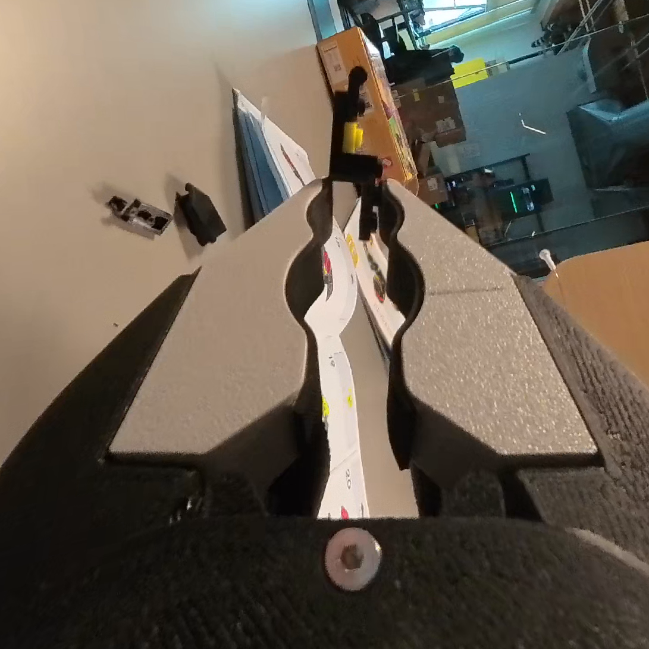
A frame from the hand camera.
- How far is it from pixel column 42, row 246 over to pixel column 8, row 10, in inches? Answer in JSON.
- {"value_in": 2.6}
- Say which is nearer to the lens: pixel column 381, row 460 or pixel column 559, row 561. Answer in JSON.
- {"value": "pixel column 559, row 561"}
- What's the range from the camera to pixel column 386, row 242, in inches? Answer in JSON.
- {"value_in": 4.8}
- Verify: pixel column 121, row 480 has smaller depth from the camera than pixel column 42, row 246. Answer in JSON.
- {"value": true}
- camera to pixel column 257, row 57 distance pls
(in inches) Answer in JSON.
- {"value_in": 11.0}
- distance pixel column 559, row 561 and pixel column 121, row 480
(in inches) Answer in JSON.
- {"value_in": 2.1}
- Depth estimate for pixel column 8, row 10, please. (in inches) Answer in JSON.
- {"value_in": 4.8}
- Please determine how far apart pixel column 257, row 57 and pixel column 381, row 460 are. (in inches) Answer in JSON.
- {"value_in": 11.4}
